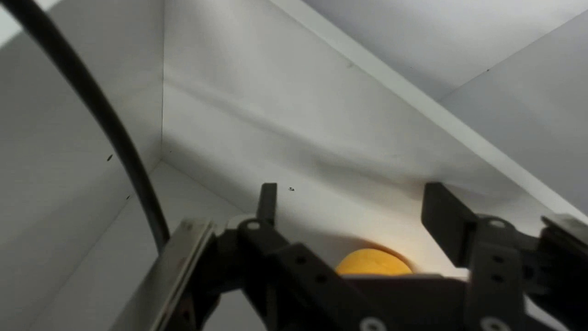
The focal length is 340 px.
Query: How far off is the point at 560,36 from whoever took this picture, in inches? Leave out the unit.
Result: 11.6
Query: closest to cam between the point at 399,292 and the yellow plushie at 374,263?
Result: point at 399,292
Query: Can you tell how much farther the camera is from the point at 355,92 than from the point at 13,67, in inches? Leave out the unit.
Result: 1.6
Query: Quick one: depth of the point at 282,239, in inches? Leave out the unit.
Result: 4.3
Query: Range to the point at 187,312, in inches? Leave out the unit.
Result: 3.5
